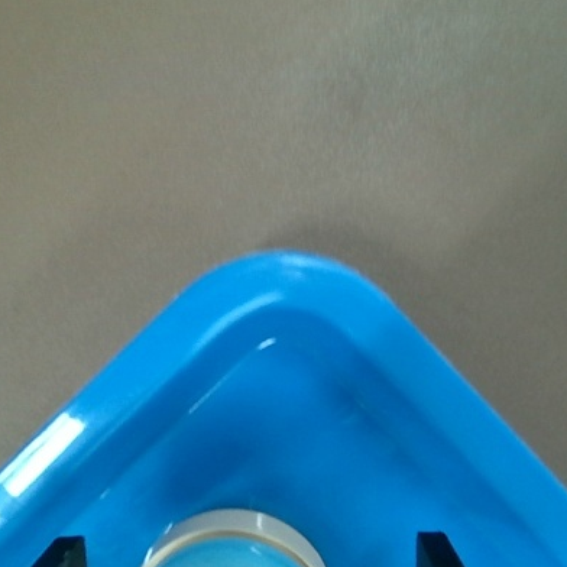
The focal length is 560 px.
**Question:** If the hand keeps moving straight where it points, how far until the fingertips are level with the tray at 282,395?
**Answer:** 13 millimetres

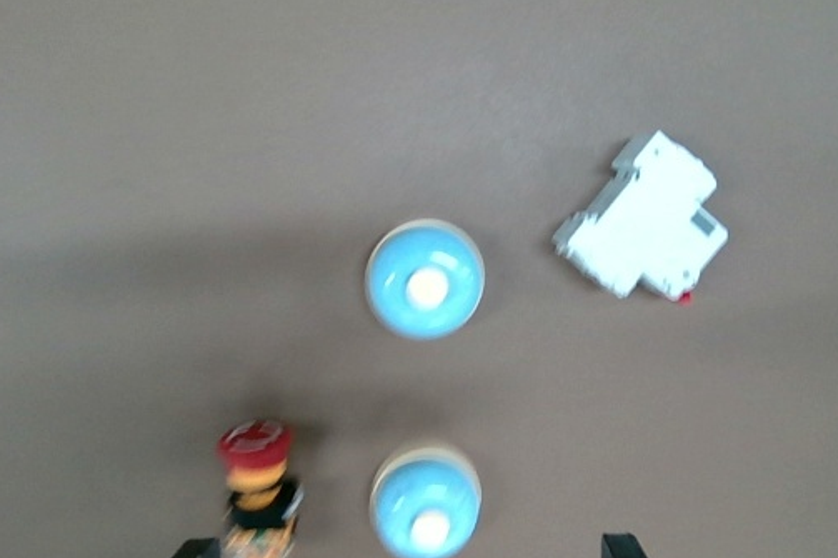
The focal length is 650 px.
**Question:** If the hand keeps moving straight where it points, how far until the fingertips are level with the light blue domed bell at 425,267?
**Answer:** 169 millimetres

